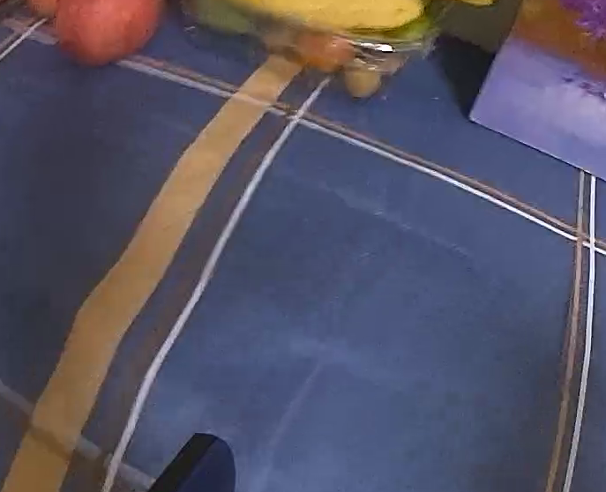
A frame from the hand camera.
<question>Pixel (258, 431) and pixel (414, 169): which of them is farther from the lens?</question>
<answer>Pixel (414, 169)</answer>
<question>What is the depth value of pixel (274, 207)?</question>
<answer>Around 29.1cm</answer>
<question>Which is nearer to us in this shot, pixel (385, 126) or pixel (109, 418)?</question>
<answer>Pixel (109, 418)</answer>
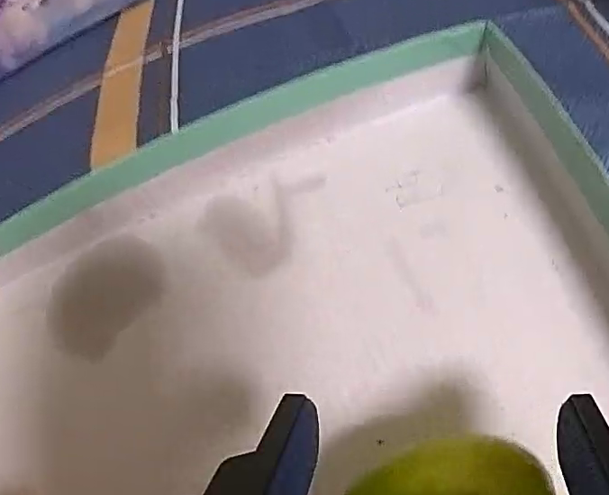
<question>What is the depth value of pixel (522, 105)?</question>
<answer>Around 17.9cm</answer>
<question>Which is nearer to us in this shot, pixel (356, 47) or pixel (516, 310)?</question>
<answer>Pixel (516, 310)</answer>
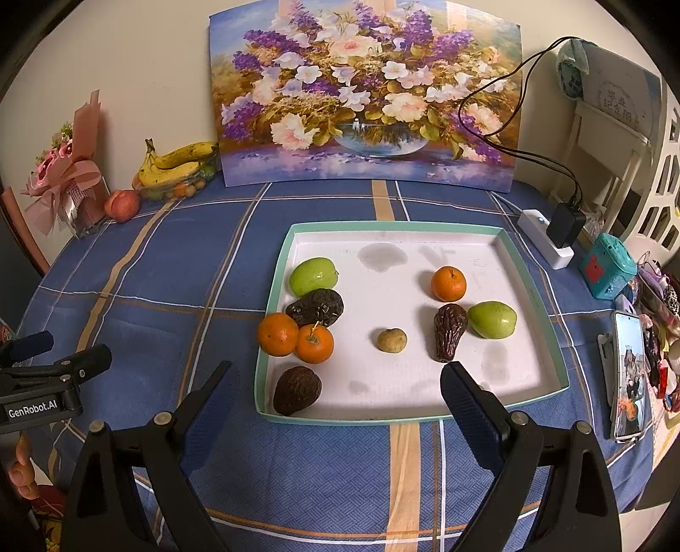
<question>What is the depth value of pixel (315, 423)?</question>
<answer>Around 17.6cm</answer>
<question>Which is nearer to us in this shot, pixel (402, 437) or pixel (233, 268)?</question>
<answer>Pixel (402, 437)</answer>
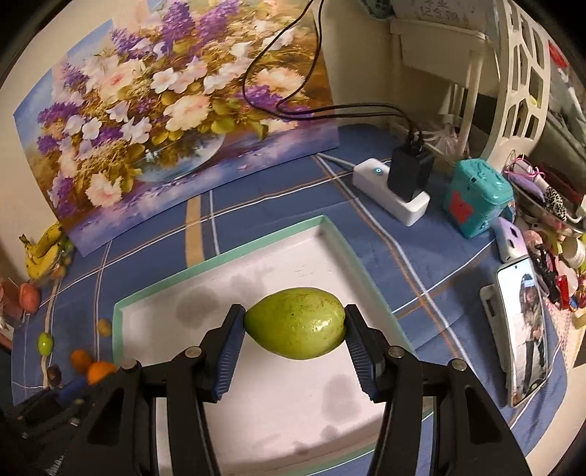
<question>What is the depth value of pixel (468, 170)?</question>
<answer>Around 20.3cm</answer>
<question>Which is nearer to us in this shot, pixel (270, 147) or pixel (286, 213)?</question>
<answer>Pixel (286, 213)</answer>
